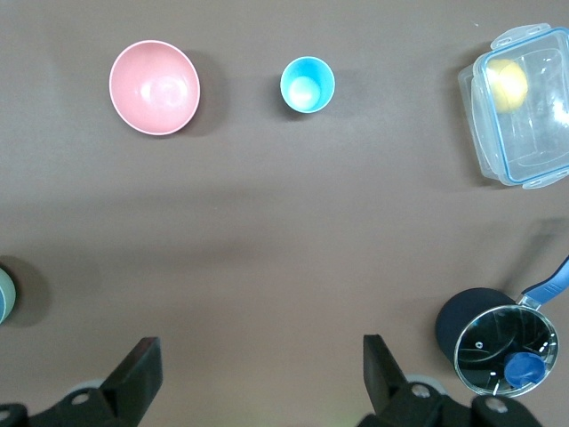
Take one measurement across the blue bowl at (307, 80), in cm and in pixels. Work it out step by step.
True size ≈ 8.3 cm
Edge pixels: (307, 57), (307, 112)
Size in the image = 112 - 57 = 55 px
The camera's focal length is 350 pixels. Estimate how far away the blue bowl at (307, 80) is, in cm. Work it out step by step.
Distance from the camera = focal length · true size / size in the image = 350 · 8.3 / 55 = 52.8 cm
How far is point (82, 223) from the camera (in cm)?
60.1
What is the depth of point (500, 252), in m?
0.616
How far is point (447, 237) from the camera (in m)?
0.610
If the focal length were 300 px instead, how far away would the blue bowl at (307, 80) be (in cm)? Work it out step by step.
Distance from the camera = focal length · true size / size in the image = 300 · 8.3 / 55 = 45.3 cm
